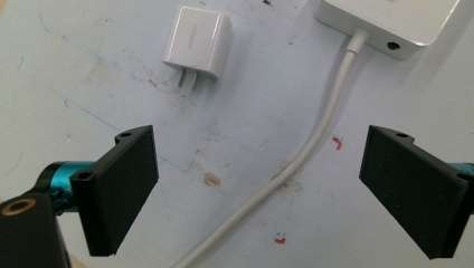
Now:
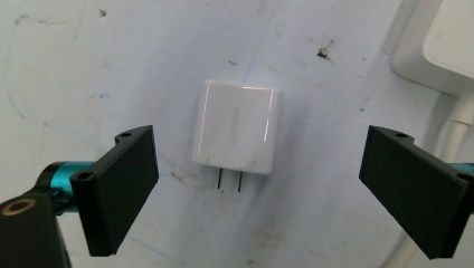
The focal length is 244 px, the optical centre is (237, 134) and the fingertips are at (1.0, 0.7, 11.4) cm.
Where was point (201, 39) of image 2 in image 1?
out of view
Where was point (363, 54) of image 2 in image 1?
[296, 3]
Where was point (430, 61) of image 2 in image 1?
[326, 2]
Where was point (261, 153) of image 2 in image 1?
[207, 55]
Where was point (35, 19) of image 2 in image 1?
out of view
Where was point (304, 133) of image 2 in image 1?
[247, 57]
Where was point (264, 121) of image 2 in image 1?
[211, 32]
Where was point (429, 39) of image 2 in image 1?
out of view
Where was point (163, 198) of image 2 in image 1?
[141, 98]
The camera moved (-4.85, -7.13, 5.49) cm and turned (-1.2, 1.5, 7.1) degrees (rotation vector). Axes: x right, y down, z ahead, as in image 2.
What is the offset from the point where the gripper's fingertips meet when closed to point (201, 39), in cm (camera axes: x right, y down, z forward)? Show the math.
In image 1: out of view, so can't triangulate
Depth ≈ 16.2 cm
Right of the camera = (x - centre x) · depth / focal length = (201 - 237) · 16.2 / 244 = -2.4 cm
Down from the camera = (y - centre y) · depth / focal length = (39 - 134) · 16.2 / 244 = -6.3 cm
Offset = (right, down, depth) - fingertips = (-2.4, -6.3, 16.2) - (1.0, 0.7, 11.4) = (-3.4, -7.0, 4.8) cm
If I closed now, would that point be between the fingertips? no
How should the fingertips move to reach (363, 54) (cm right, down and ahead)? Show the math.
In image 1: (296, 3)
Lens distortion: small
Corrected for the turn = (296, 3) rotated by (1.2, -1.5, -7.1) degrees = (273, -9)
Disparity in x = 273 - 363 = -90 px
Pixels from centre = 273 - 237 = 36 px
Depth = (focal length · move right - pixels from centre · move ahead) / disparity = (244 · (-4.85) - 36 · 5.49) / (-90) = (-1183.4 - 197.64) / (-90) = -1381.04 / (-90) = 15.3 cm
Right of the camera = (x - centre x) · depth / focal length = (363 - 237) · 15.3 / 244 = 7.9 cm
Down from the camera = (y - centre y) · depth / focal length = (54 - 134) · 15.3 / 244 = -5.0 cm
Offset = (right, down, depth) - fingertips = (7.9, -5.0, 15.3) - (1.0, 0.7, 11.4) = (6.9, -5.7, 3.9) cm
If I closed now, would that point be between the fingertips? no
